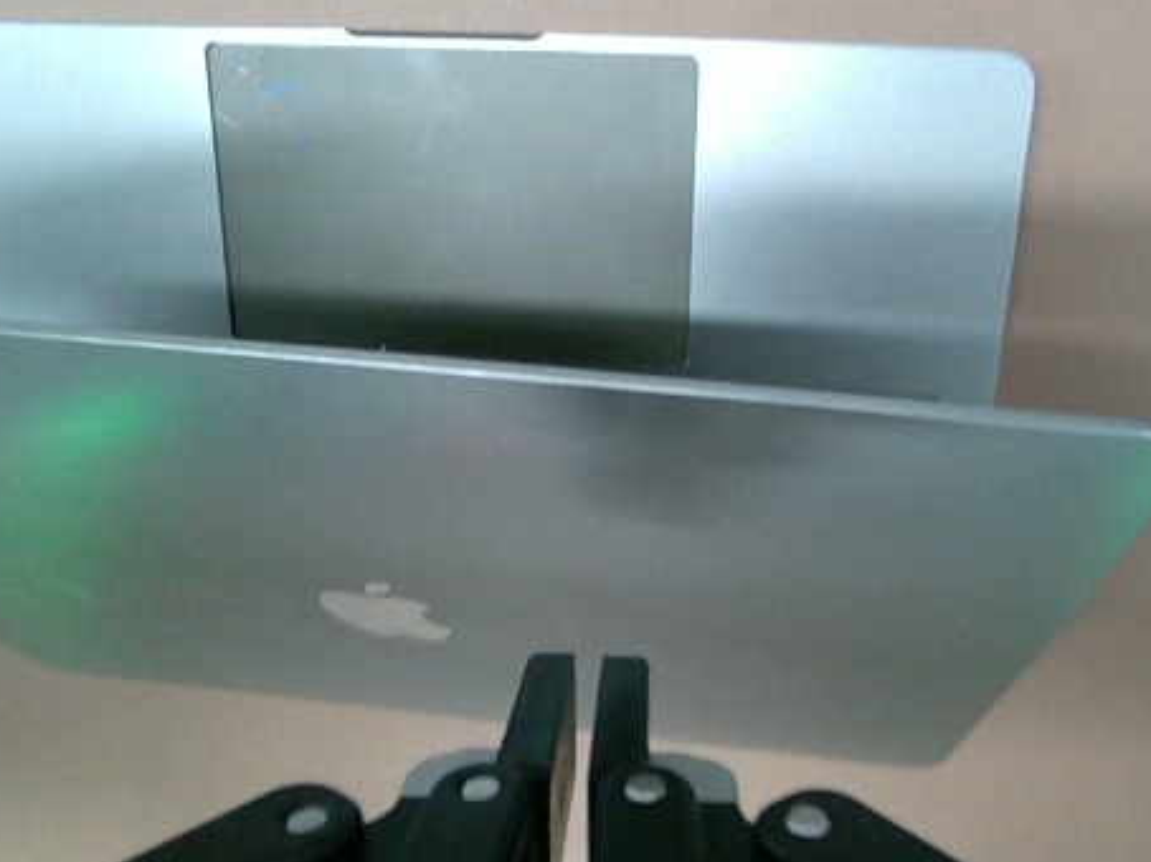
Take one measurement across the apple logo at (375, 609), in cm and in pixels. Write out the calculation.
Actual span ≈ 2.9 cm
Endpoints: (319, 603), (430, 616)
Span in pixels = √((430 - 319)² + (616 - 603)²) = 112 px
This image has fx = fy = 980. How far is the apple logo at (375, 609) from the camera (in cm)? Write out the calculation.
Depth = focal length × actual span / span in pixels = 980 × 2.9 / 112 = 25.4 cm
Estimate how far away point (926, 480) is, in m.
0.171
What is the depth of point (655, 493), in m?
0.185
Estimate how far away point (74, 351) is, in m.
0.178
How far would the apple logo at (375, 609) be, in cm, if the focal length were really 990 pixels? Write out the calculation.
Depth = focal length × actual span / span in pixels = 990 × 2.9 / 112 = 25.6 cm
